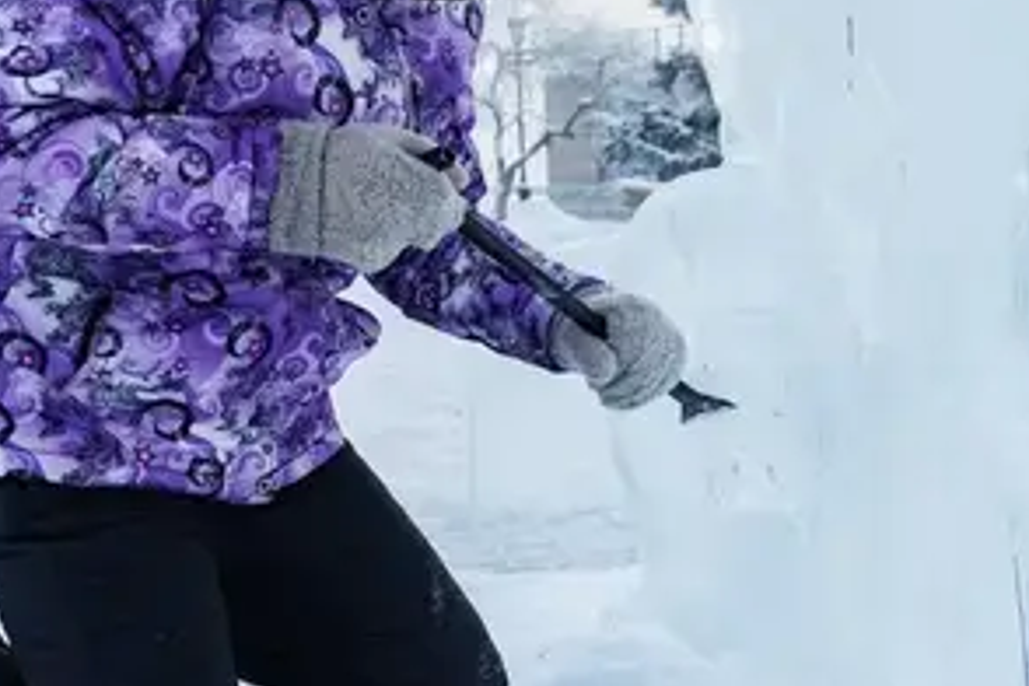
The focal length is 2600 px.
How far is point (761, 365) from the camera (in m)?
2.724
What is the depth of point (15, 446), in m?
2.226
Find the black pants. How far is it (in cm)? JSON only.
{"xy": [166, 677], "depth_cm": 224.1}
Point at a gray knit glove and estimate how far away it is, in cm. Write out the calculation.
Pixel: (362, 194)
Endpoints: (271, 194), (463, 201)
Apparent span = √((463 - 271)² + (201 - 194)²) = 192 px
True span ≈ 16.0 cm
Distance from the camera = focal length × true span / apparent span = 2600 × 16.0 / 192 = 216.7 cm
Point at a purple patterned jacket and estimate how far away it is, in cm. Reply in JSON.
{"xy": [183, 152], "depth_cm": 210.5}
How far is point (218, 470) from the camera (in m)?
2.314
